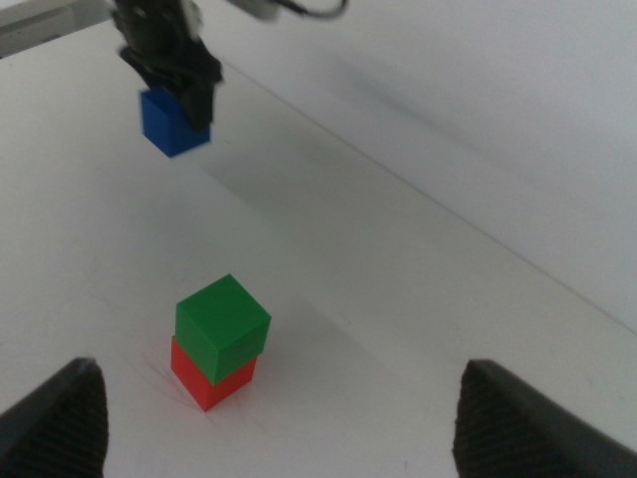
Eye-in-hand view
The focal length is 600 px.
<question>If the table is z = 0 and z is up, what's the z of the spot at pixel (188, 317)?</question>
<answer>Roughly 9.7 cm.</answer>
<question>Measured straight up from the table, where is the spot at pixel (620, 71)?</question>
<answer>Roughly 21.9 cm.</answer>
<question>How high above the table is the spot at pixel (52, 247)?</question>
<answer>Roughly 0.0 cm.</answer>
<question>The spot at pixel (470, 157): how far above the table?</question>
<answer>Roughly 7.2 cm.</answer>
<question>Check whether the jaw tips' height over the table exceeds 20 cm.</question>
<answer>Yes.</answer>
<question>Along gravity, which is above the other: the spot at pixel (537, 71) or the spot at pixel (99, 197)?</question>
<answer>The spot at pixel (537, 71).</answer>
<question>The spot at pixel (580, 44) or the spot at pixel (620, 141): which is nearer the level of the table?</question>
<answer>The spot at pixel (620, 141).</answer>
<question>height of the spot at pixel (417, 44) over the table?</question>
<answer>Roughly 15.3 cm.</answer>
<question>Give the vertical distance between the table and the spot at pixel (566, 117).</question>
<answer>Roughly 16.1 cm.</answer>
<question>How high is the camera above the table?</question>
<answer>Roughly 45.3 cm.</answer>
